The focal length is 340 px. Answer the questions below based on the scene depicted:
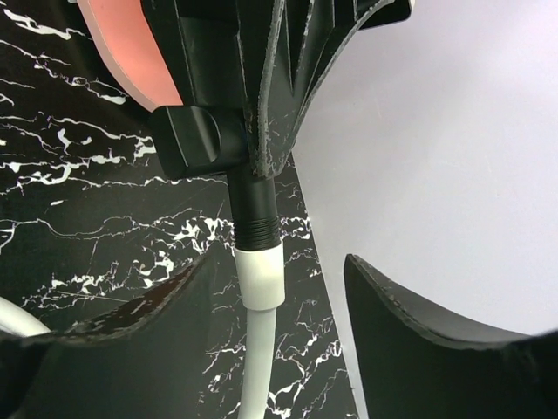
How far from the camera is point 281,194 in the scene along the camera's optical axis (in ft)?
1.866

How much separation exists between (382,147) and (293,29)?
1.452 ft

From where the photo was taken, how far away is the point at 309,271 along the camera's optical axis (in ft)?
1.897

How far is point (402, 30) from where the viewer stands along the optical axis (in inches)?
20.19

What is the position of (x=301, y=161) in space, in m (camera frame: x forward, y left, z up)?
(0.627, -0.034, 0.094)

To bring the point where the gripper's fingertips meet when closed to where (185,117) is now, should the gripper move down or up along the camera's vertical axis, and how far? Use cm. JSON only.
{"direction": "up", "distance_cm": 5.1}

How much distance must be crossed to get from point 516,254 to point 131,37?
21.19 inches

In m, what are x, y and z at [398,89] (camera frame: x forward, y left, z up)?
(0.522, -0.178, 0.190)

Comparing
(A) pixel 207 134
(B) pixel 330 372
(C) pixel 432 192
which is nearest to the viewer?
(A) pixel 207 134

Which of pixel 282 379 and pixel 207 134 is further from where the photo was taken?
pixel 282 379

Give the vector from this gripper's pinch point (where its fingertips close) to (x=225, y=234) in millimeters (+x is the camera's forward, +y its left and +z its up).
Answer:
(290, 71, -8)

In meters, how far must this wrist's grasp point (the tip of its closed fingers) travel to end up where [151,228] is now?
0.244

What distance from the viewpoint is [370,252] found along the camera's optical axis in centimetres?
56.3

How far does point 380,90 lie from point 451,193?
0.634 feet

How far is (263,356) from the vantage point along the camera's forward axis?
160mm

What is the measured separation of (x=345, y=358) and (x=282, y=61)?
1.886 feet

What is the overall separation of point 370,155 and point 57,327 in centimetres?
46.7

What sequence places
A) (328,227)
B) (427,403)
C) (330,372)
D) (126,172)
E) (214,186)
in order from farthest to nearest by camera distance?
(328,227) > (330,372) > (214,186) > (126,172) > (427,403)

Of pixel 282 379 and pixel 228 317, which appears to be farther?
pixel 282 379

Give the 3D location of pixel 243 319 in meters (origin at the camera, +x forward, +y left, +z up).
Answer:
(0.424, 0.048, -0.132)

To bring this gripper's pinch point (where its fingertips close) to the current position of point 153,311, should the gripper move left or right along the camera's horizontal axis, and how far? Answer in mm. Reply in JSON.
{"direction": "left", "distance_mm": 30}

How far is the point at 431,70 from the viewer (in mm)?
494

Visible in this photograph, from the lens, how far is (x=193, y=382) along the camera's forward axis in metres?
0.108

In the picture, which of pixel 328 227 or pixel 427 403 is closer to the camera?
pixel 427 403

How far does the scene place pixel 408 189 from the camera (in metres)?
0.523

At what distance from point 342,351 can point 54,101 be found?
54.5 centimetres

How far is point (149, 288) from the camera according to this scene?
0.333m
